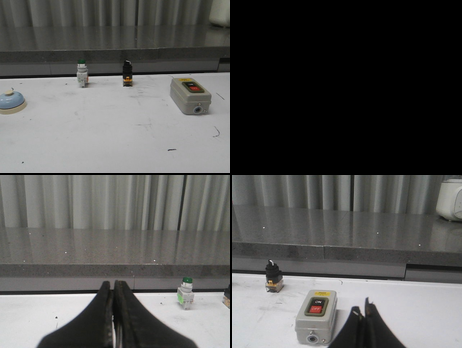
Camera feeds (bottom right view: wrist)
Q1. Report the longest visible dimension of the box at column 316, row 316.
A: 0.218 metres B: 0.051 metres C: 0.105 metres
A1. C

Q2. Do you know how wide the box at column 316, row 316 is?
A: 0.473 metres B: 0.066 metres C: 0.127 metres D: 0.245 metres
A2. B

